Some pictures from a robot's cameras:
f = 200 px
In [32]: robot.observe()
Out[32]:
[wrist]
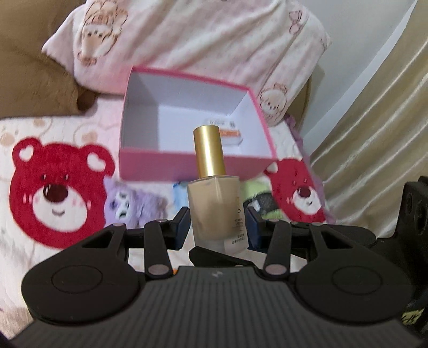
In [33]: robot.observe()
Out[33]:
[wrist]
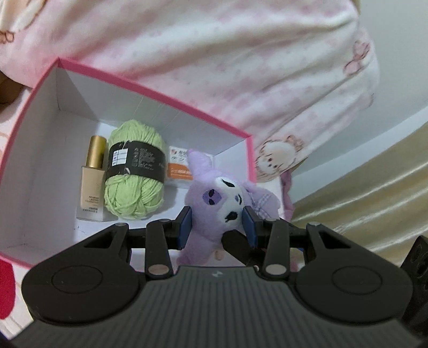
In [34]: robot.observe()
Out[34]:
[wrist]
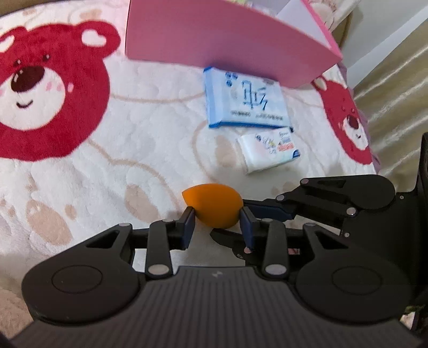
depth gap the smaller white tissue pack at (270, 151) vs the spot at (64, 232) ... 4 in.
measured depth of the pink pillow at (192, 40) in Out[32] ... 15 in.
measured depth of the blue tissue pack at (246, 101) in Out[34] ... 9 in.
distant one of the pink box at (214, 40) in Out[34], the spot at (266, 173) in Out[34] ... The spot at (266, 173) in Out[34].
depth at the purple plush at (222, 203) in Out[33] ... 5 in.
